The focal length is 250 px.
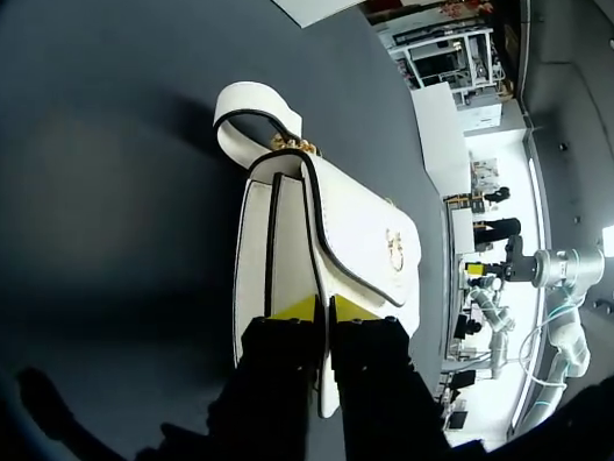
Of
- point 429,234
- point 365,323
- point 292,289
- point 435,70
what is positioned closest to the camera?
point 365,323

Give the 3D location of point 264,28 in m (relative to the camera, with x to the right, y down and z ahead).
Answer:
(-0.043, -0.181, 0.165)

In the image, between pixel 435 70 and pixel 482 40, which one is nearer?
pixel 482 40

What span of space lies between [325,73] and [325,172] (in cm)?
19.5

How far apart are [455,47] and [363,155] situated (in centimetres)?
340.1

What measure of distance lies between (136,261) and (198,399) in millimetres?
83

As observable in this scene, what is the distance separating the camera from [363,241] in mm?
136

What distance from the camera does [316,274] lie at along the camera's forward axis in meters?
0.11

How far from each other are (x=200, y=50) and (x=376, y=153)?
288mm

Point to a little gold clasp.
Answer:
(394, 248)

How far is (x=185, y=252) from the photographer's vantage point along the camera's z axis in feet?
0.38

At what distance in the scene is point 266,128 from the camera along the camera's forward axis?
0.17 meters

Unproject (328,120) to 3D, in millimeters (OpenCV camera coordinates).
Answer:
(22, -116, 241)

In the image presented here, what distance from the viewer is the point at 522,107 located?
2956 mm

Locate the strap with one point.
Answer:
[249,112]

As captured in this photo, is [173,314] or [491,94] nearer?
[173,314]

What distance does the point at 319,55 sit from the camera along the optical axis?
0.782 feet

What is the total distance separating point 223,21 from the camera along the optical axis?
0.13 m

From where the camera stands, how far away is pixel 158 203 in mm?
105

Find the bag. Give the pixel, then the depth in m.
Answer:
(359, 225), 0.137 m
